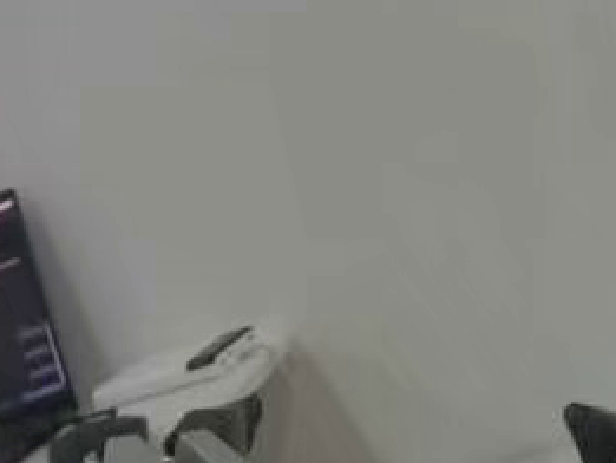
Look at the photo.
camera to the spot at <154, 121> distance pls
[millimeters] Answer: The spot at <154, 121> sits about 819 mm away.
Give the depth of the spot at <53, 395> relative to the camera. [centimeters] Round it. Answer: Close to 87 cm.
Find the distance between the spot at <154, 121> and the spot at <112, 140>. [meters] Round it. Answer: Just about 0.05 m.
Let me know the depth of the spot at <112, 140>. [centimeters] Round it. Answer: I'd estimate 84 cm.
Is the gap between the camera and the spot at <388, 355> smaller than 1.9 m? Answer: Yes.
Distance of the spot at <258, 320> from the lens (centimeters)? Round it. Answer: 83 cm, roughly.
